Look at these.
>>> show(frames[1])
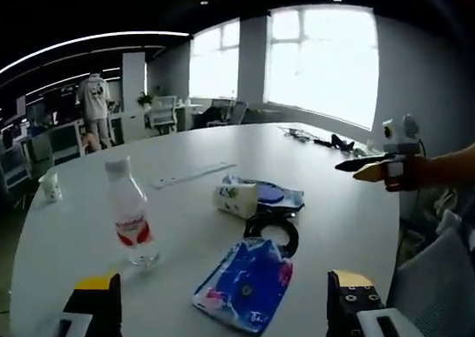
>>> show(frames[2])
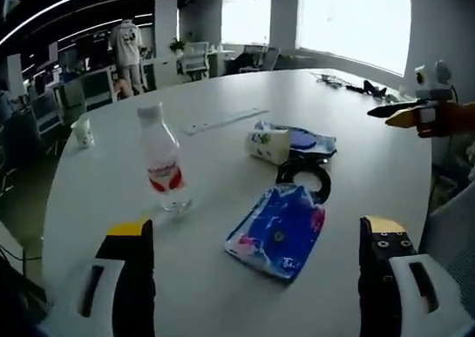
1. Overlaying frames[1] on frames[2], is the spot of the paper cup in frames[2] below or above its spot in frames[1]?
above
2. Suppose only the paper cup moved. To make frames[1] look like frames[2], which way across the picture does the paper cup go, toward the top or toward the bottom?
toward the top
